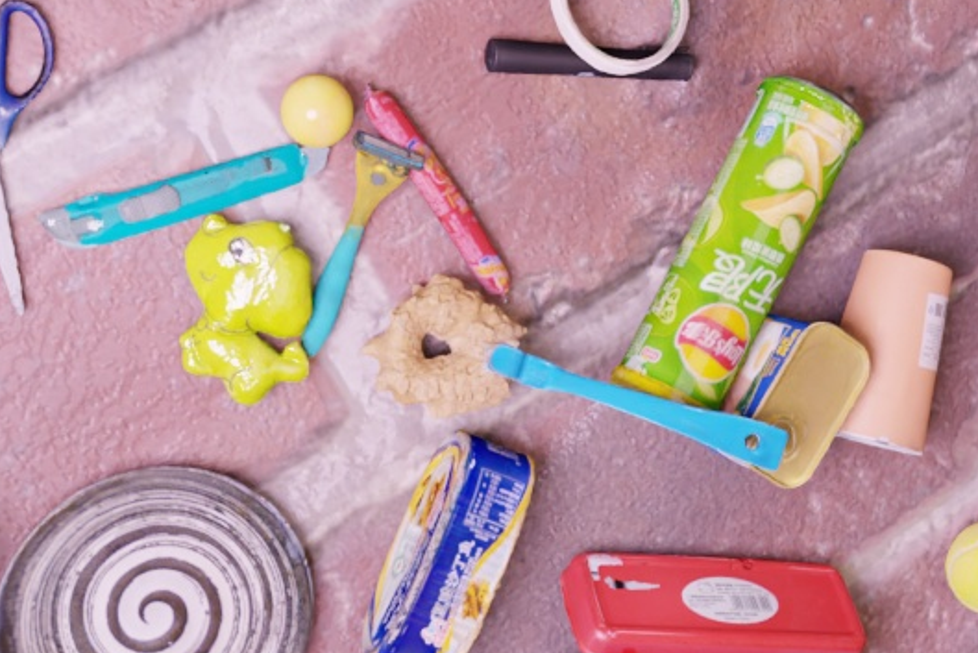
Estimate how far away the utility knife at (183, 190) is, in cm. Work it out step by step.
Edges: (47, 230), (326, 157)
Actual size across the view ≈ 16.0 cm
Size in pixels = sqrt((326 - 47)^2 + (230 - 157)^2) = 288 px
Focal length ≈ 1700 px
Distance from the camera = focal length * actual size / size in pixels = 1700 * 16.0 / 288 = 94.4 cm
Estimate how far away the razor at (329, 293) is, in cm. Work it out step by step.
Edges: (372, 134), (313, 356)
Actual size across the view ≈ 13.1 cm
Size in pixels = sqrt((372 - 313)^2 + (356 - 134)^2) = 230 px
Distance from the camera = focal length * actual size / size in pixels = 1700 * 13.1 / 230 = 96.8 cm
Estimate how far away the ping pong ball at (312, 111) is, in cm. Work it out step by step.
Edges: (279, 111), (354, 111)
Actual size across the view ≈ 4.2 cm
Size in pixels = 354 - 279 = 75 px
Distance from the camera = focal length * actual size / size in pixels = 1700 * 4.2 / 75 = 95.2 cm
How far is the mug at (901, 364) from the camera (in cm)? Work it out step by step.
Edges: (908, 252), (875, 447)
Actual size across the view ≈ 12.8 cm
Size in pixels = sqrt((908 - 875)^2 + (447 - 252)^2) = 198 px
Distance from the camera = focal length * actual size / size in pixels = 1700 * 12.8 / 198 = 109.9 cm
